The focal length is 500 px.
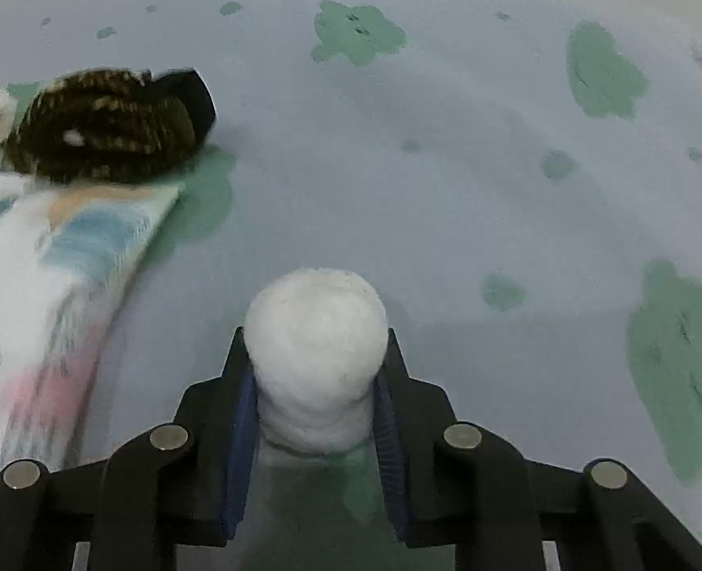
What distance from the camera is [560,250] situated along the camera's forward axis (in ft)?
0.504

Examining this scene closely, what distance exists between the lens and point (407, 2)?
230 millimetres

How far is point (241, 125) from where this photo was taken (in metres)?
0.183

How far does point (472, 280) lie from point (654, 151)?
112 millimetres

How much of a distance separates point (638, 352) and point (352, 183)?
0.363 feet

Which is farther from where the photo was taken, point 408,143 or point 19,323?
point 408,143

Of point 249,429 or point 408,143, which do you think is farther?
point 408,143

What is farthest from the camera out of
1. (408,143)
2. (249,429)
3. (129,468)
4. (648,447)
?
(408,143)

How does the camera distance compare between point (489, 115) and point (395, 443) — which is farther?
point (489, 115)

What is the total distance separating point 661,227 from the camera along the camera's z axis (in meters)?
0.158

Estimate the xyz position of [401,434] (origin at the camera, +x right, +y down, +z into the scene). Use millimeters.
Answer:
(9, 26, 85)

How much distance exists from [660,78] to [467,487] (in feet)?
0.770

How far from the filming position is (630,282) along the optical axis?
14.6 centimetres

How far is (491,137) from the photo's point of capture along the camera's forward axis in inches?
7.08

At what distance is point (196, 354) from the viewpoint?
13.5cm

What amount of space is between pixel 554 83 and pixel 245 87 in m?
0.140

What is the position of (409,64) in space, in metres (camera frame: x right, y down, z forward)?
(0.027, -0.096, 0.202)

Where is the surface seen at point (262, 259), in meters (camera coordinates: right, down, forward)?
(-0.027, -0.008, 0.152)

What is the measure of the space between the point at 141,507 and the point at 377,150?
0.145 meters

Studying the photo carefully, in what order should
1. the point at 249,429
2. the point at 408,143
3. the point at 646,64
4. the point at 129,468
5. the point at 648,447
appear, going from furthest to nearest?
the point at 646,64 > the point at 408,143 > the point at 648,447 > the point at 249,429 > the point at 129,468

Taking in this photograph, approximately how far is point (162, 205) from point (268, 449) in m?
0.085

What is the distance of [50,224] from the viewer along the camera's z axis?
0.132m

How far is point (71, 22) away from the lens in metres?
0.239
